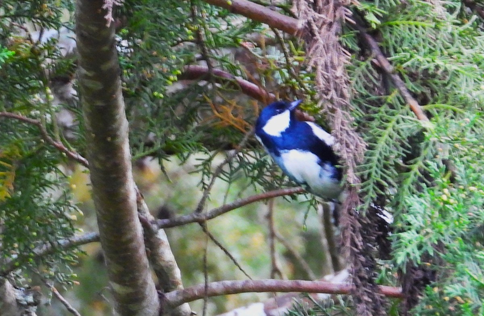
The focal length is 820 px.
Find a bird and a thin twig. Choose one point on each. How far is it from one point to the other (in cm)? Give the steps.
Bird: pixel (305, 154), depth ≈ 51.4 cm
Thin twig: pixel (267, 287), depth ≈ 47.4 cm
Gap across the image ≈ 8.0 cm
Depth gap = 51.4 − 47.4 = 4.0 cm
Total distance = √(gap across the image² + depth gap²) = √(8.0² + 4.0²) = 8.9 cm
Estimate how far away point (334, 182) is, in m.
0.50
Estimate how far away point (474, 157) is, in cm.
37.6
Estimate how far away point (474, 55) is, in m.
0.40
